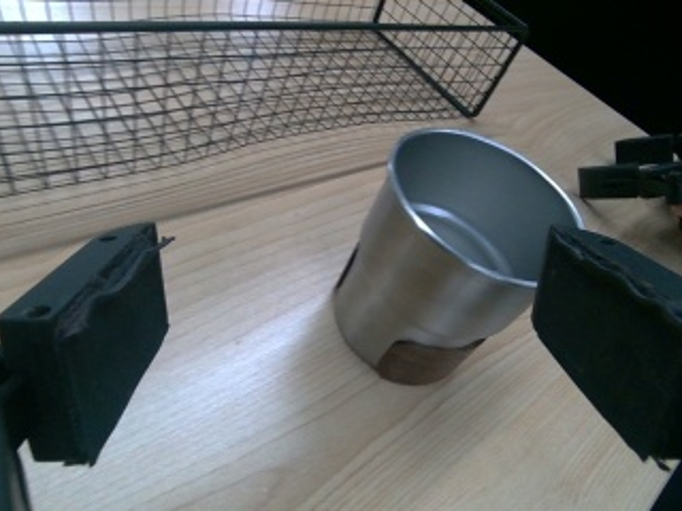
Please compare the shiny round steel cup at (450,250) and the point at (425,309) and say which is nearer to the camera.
The shiny round steel cup at (450,250)
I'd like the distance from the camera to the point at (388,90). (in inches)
14.9in
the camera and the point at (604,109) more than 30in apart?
No
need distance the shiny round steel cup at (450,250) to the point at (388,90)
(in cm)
27.0cm
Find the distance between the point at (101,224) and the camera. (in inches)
8.2in
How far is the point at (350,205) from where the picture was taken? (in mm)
272mm
